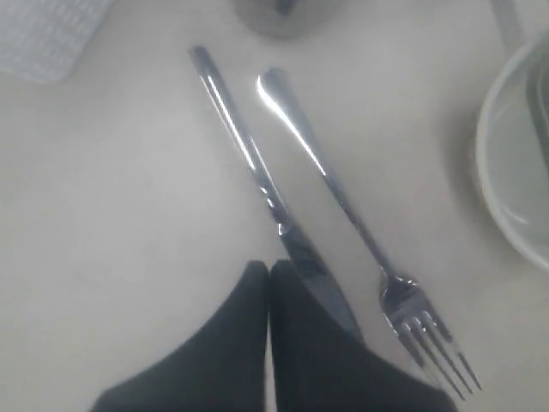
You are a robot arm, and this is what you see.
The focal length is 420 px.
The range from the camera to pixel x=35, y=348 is 9 inches.
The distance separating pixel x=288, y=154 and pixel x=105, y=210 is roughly 4 inches.
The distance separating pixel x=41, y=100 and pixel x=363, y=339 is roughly 9 inches.
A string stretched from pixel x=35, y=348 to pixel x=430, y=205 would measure 9 inches.
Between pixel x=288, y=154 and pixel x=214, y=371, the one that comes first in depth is pixel x=214, y=371.
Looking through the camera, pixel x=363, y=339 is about 9 inches away.
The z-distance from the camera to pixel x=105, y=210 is 9 inches.
